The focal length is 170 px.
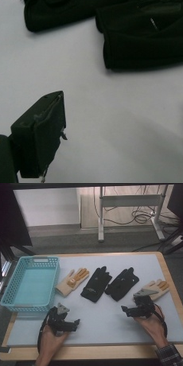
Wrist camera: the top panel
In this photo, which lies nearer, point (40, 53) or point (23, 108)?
point (23, 108)

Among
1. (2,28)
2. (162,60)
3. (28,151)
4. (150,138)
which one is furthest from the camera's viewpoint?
(2,28)

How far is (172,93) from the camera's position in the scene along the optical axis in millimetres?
139

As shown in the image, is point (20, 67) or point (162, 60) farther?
point (20, 67)

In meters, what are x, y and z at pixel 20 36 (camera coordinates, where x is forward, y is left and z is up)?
(0.207, 0.080, 0.063)

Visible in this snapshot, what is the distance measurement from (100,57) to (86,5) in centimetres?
6.9

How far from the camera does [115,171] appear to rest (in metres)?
0.119

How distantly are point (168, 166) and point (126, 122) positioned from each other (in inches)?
1.68

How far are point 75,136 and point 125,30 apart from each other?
104mm

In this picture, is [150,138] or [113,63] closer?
[150,138]

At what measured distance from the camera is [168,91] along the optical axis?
0.140 metres

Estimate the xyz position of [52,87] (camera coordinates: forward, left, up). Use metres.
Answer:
(0.162, 0.034, 0.004)

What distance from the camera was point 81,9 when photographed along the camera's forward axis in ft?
0.640

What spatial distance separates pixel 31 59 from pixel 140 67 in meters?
0.110

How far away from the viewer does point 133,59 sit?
14.9 cm

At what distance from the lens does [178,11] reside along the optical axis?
0.521 feet

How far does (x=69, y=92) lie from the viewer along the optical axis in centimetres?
15.6

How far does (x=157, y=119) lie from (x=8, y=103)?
5.05 inches

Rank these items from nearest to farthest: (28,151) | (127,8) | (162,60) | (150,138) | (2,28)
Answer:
(28,151), (150,138), (162,60), (127,8), (2,28)

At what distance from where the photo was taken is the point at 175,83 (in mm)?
143

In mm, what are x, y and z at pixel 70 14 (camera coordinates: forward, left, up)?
(196, 23, 85)

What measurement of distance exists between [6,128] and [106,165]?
0.086 meters

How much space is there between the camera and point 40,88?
164mm
